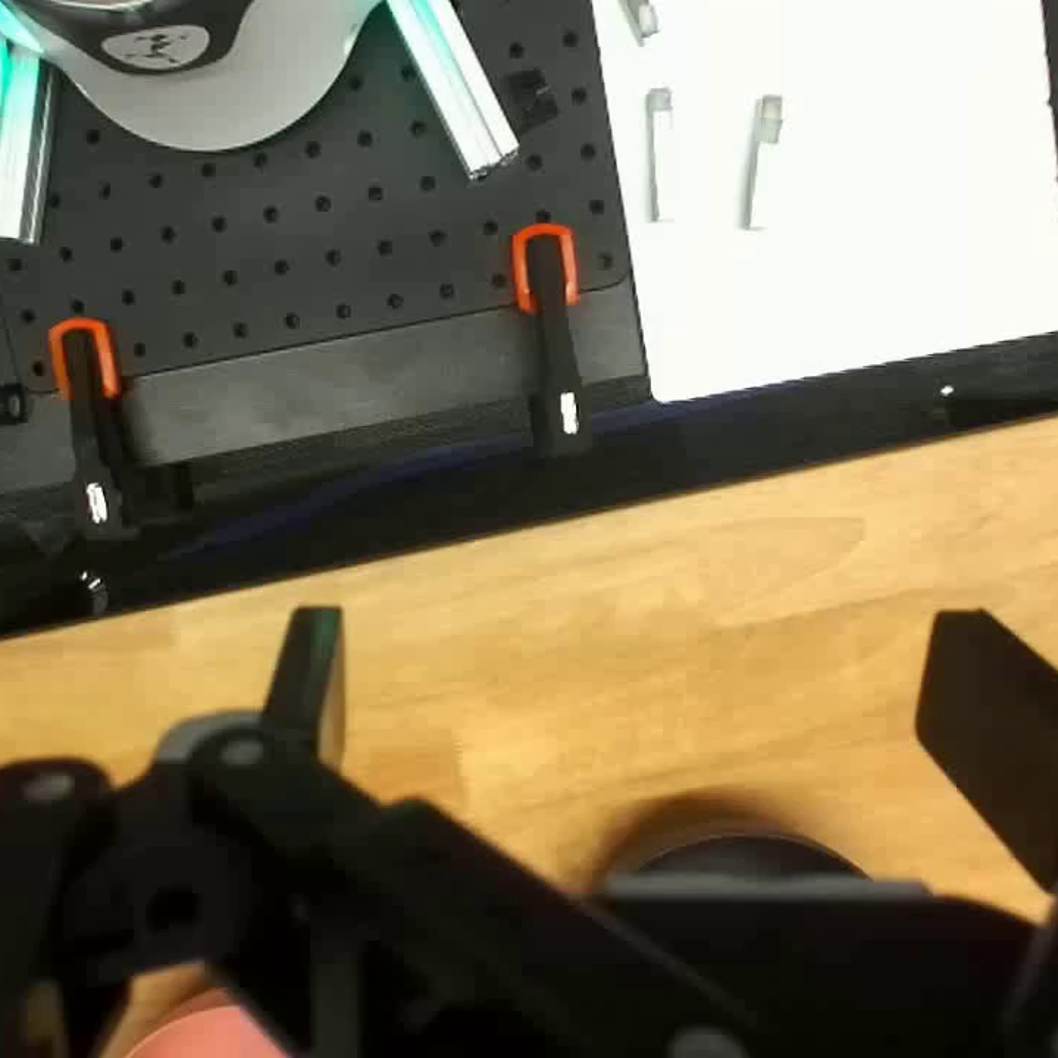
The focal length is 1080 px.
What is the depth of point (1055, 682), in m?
0.133
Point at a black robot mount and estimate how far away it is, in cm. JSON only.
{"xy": [312, 249], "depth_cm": 53.6}
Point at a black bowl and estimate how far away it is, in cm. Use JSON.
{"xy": [736, 855], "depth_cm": 54.4}
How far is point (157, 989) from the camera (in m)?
0.601
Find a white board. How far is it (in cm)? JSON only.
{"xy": [855, 191], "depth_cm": 52.4}
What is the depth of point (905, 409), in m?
1.298
